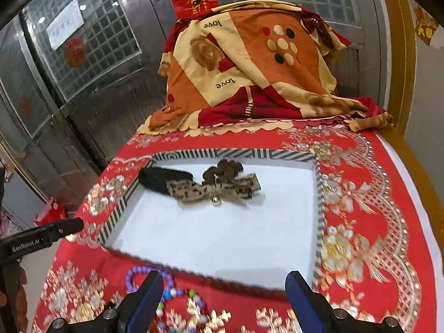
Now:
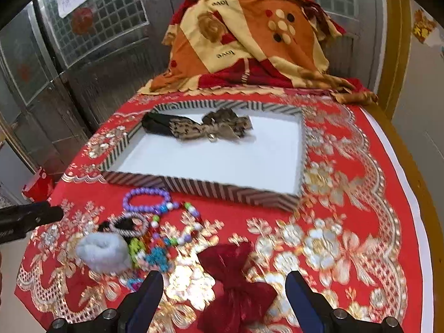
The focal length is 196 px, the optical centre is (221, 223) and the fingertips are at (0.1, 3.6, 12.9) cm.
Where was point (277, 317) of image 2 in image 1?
out of view
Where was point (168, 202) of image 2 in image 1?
[171, 288]
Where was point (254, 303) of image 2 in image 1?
out of view
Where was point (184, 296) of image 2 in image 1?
out of view
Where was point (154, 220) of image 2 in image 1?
[159, 308]
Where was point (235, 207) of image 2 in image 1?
[244, 297]
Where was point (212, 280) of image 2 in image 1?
out of view
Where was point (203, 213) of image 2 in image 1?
[209, 304]
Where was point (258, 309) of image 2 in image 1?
out of view
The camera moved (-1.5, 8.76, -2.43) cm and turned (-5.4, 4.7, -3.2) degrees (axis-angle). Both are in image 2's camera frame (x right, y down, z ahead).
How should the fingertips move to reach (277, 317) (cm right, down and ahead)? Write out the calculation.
Match in image 1: out of view, so can't triangulate
Depth by eye ≈ 18.1 cm
Right of the camera ≈ 5.8 cm
Down from the camera ≈ 9.8 cm
Offset = (right, down, depth) - fingertips = (5.8, 9.8, 18.1) - (0.1, 3.6, 12.9) = (5.7, 6.2, 5.2) cm
If I closed now, would that point be between the fingertips? no
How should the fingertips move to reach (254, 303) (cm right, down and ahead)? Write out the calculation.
Match in image 1: out of view, so can't triangulate
Depth by eye ≈ 16.8 cm
Right of the camera ≈ 3.0 cm
Down from the camera ≈ 7.4 cm
Offset = (right, down, depth) - fingertips = (3.0, 7.4, 16.8) - (0.1, 3.6, 12.9) = (2.9, 3.8, 3.9) cm
If I closed now, would that point be between the fingertips? no
